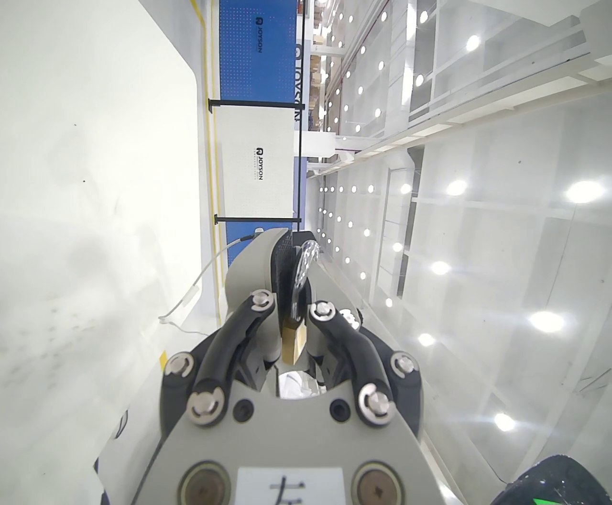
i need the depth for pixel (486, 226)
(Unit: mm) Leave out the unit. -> 5460
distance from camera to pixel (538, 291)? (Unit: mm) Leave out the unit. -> 4698
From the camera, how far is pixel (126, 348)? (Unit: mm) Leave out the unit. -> 327
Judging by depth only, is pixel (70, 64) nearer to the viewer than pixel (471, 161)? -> Yep
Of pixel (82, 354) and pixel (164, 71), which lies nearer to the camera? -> pixel (82, 354)
